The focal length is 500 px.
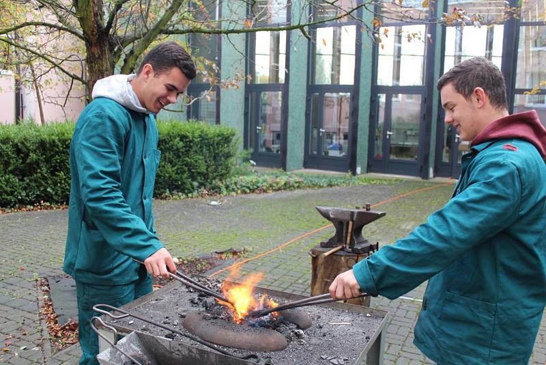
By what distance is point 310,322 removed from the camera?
2.76 meters

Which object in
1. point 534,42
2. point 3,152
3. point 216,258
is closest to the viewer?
point 216,258

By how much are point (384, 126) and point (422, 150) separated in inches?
62.2

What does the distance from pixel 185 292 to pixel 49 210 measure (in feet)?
25.2

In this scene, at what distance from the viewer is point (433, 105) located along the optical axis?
628 inches

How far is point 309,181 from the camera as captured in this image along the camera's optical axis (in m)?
15.0

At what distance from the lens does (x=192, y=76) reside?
287 cm

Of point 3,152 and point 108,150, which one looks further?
point 3,152

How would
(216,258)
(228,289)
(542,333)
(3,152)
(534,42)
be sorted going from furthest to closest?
(534,42)
(3,152)
(216,258)
(542,333)
(228,289)

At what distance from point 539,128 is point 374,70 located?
15.5m

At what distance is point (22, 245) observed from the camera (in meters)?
7.47

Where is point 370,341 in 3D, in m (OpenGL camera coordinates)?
(0.50, -0.81, -2.56)

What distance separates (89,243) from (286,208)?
8.52m

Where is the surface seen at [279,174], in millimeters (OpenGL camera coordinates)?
(210, 254, -16141)

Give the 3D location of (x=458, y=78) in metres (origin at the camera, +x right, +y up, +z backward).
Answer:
(0.83, 0.46, -2.23)

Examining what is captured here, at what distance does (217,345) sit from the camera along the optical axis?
2475 mm

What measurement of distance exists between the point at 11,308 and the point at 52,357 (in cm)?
131

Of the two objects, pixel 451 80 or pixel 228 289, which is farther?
pixel 228 289

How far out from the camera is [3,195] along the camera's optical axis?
32.3 feet

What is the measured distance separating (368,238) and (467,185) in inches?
247

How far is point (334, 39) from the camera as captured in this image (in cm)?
1720

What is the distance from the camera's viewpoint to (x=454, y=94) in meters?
2.25

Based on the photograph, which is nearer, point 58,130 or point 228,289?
point 228,289
